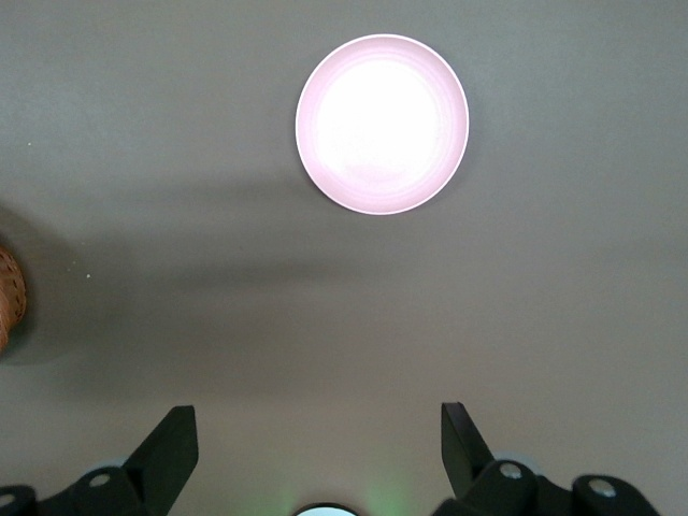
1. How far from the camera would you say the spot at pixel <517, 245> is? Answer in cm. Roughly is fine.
53 cm
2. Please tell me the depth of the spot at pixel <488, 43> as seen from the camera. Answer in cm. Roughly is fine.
46 cm
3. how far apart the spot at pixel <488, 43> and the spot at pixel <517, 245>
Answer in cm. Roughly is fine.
24 cm
